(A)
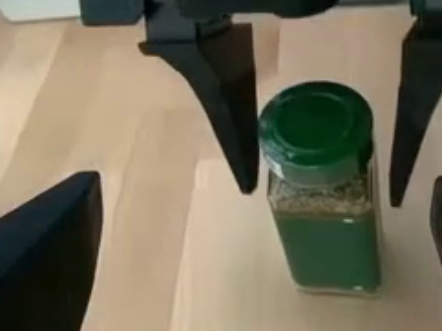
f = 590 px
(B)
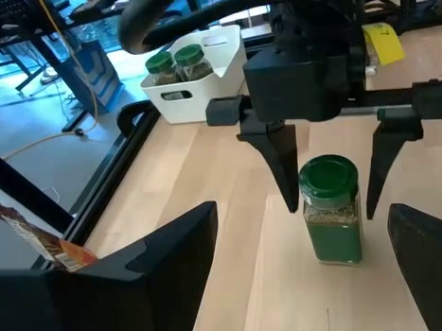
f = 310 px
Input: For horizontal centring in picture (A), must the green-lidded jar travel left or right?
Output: left
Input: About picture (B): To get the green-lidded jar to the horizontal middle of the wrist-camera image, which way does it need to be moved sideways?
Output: left
